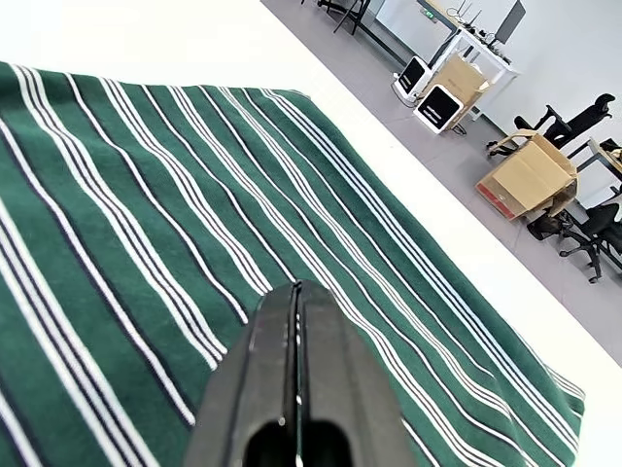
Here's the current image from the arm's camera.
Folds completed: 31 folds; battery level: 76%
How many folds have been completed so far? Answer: 31 folds have been completed so far.
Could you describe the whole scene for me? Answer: A dark gripper reaches over a green cloth with white and navy stripes, spread out on a white table. Beyond the table is a room with a grey floor, where cardboard boxes, black office chairs and desks can be seen near a pale wall.
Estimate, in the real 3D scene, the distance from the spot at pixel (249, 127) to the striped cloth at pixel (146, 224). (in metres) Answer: about 0.133 metres
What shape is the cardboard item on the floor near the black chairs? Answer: It is boxy, with flat rectangular sides.
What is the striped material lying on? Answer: A white tabletop.
